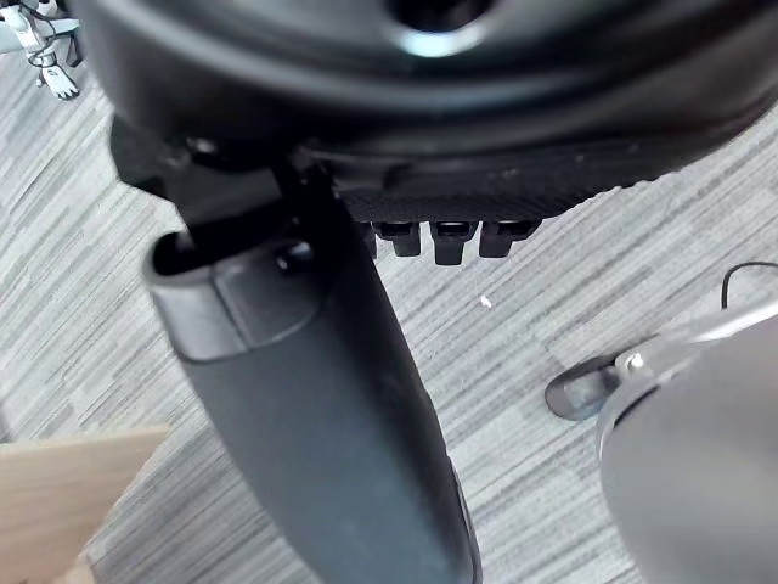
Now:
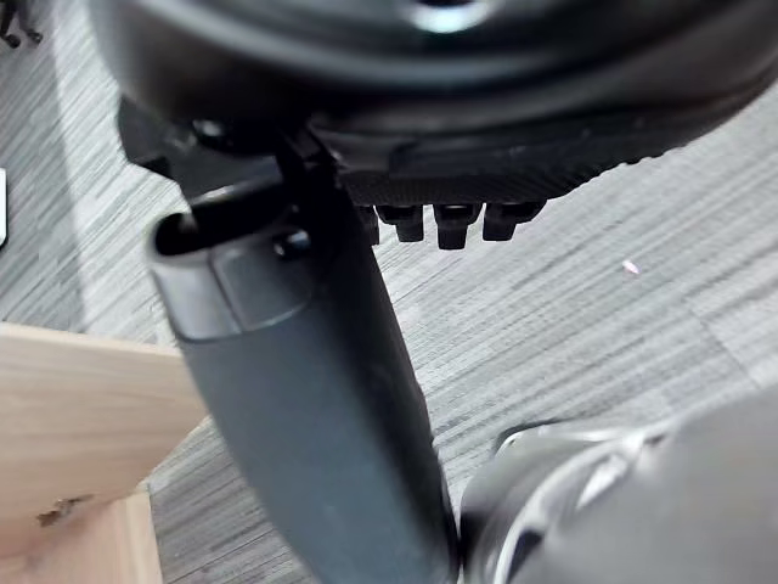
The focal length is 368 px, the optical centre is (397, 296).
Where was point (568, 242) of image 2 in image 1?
[437, 283]
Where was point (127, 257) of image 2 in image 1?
[31, 326]
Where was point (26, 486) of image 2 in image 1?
out of view
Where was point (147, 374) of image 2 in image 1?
[52, 464]
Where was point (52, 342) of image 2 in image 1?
out of view
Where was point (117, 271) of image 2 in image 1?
[24, 343]
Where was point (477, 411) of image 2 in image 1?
hidden
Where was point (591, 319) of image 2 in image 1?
[460, 350]
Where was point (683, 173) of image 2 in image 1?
hidden
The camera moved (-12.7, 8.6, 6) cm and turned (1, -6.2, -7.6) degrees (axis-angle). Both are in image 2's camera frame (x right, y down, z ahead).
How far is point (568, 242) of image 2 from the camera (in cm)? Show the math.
Match in image 1: (437, 283)
Lens distortion: small
Corrected for the turn = (437, 283) rotated by (-1, 6.2, 7.6) degrees = (479, 297)
Disparity in x = 479 - 568 = -89 px
Pixels from centre = 479 - 397 = 82 px
Depth = (focal length · move right - pixels from centre · move ahead) / disparity = (368 · (-12.7) - 82 · 6) / (-89) = (-4673.6 - 492) / (-89) = -5165.6 / (-89) = 58.0 cm
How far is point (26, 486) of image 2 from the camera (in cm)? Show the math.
Match in image 1: out of view, so can't triangulate
Depth ≈ 56.6 cm
